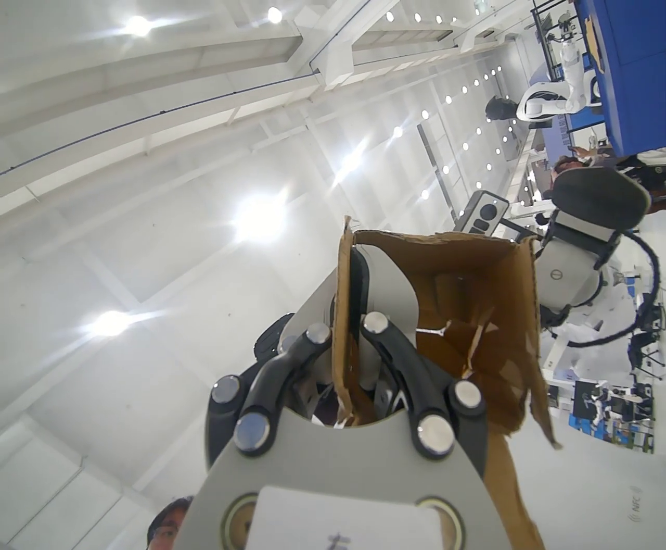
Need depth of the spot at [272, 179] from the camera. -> 4.107 m.
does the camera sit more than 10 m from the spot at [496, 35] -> Nope.
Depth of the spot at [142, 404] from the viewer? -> 3.160 m.
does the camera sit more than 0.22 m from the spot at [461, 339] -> Nope.
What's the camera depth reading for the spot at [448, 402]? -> 0.068 m.
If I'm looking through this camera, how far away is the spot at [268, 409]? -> 0.062 m.
